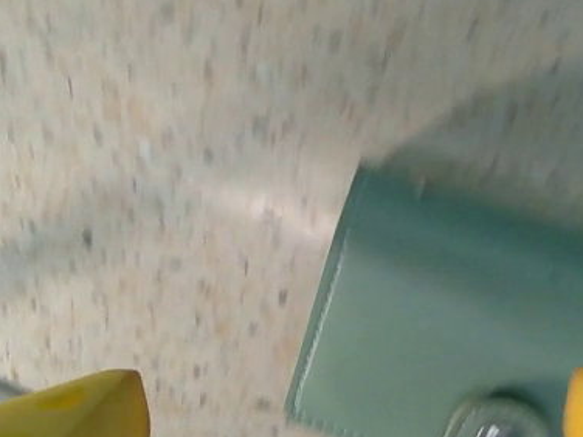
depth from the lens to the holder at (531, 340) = 15.0 cm
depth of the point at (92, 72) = 17.0 cm
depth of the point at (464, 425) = 15.6 cm
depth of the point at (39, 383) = 21.3 cm
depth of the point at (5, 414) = 8.1 cm
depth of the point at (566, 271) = 14.2 cm
